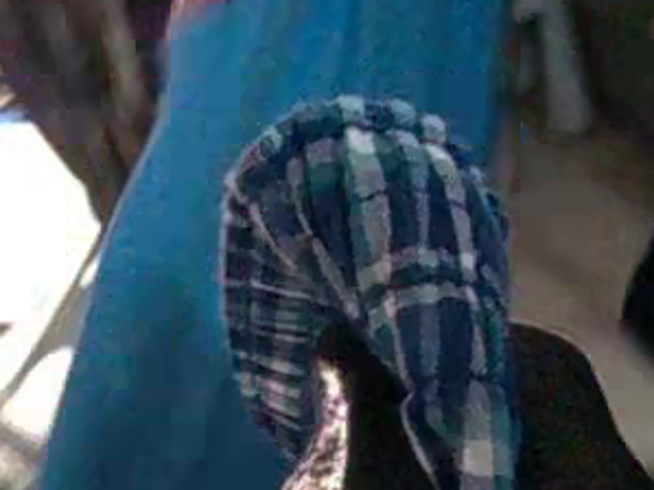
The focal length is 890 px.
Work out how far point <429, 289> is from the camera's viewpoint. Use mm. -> 68
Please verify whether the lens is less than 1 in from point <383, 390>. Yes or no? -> no
